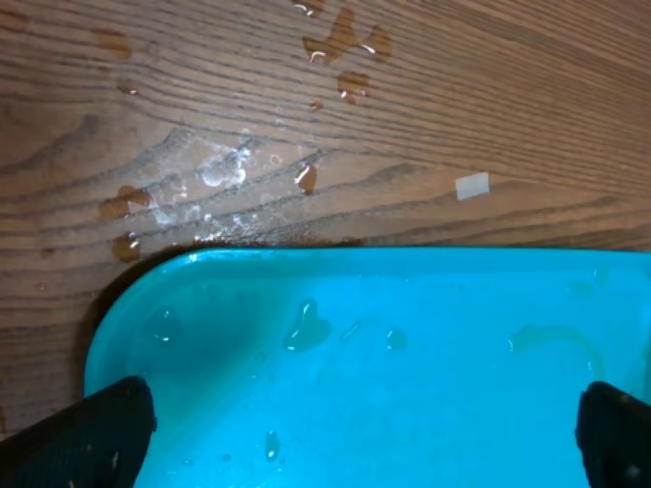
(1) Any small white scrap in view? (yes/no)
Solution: yes
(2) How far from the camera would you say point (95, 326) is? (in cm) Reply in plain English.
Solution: Estimated at 18.1 cm.
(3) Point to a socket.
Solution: The camera can't see the socket from here.
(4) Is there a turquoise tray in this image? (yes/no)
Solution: yes
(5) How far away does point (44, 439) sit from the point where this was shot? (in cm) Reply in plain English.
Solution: About 6.9 cm.
